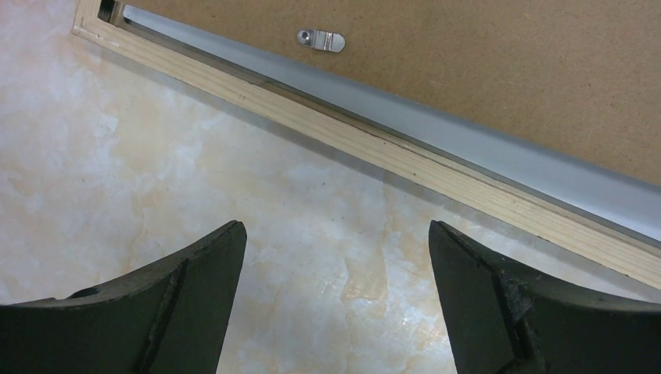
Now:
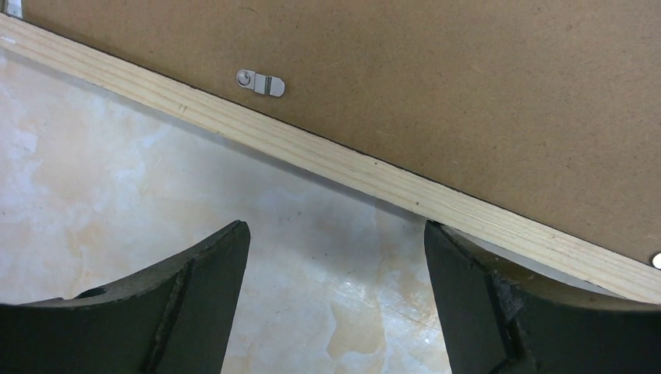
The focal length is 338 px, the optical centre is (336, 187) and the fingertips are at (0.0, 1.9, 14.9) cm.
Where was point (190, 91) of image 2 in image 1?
[249, 86]
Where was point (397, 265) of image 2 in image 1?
[398, 226]
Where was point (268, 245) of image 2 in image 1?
[297, 209]
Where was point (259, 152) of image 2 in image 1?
[297, 132]
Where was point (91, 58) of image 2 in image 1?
[176, 59]
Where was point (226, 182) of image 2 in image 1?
[267, 157]
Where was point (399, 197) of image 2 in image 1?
[401, 169]
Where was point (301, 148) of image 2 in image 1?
[329, 130]
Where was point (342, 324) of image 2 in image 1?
[353, 275]
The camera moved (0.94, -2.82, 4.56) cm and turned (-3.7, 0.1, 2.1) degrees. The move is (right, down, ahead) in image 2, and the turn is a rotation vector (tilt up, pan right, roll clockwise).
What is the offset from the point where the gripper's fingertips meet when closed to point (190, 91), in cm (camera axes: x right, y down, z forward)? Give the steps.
Match in image 1: (249, 86)
Lens distortion: small
Without the rotation = (249, 86) rotated by (3.7, -0.1, -2.1) degrees = (242, 65)
Parallax in x = 242 − 190 = 52 px
Pixels from centre = 242 − 336 = -94 px
Depth = (focal length × move right − pixels from centre × move ahead) ÷ parallax = (338 × 0.94 − (-94) × 4.56) ÷ 52 = (317.72 − (-428.64)) ÷ 52 = 746.36 ÷ 52 = 14.4 cm
Right of the camera = (x − centre x) × depth ÷ focal length = (190 − 336) × 14.4 ÷ 338 = -6.2 cm
Down from the camera = (y − centre y) × depth ÷ focal length = (91 − 187) × 14.4 ÷ 338 = -4.1 cm
From the fingertips = (right, down, depth) − fingertips = (-6.2, -4.1, 14.4) − (0.0, 1.9, 14.9) = (-6.2, -6.0, -0.5) cm
Between the fingers? no
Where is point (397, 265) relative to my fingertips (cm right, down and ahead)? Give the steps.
Match in image 1: (398, 226)
Lens distortion: small
Without the rotation = (398, 226) rotated by (3.7, -0.1, -2.1) degrees = (398, 202)
Parallax in y = 202 − 265 = -63 px
Pixels from centre = 202 − 187 = 15 px
Depth = (focal length × move down − pixels from centre × move ahead) ÷ parallax = (338 × (-2.82) − 15 × 4.56) ÷ (-63) = (-953.16 − 68.4) ÷ (-63) = -1021.56 ÷ (-63) = 16.2 cm
Right of the camera = (x − centre x) × depth ÷ focal length = (397 − 336) × 16.2 ÷ 338 = 2.9 cm
Down from the camera = (y − centre y) × depth ÷ focal length = (265 − 187) × 16.2 ÷ 338 = 3.7 cm
From the fingertips = (right, down, depth) − fingertips = (2.9, 3.7, 16.2) − (0.0, 1.9, 14.9) = (2.9, 1.8, 1.3) cm
Between the fingers? no
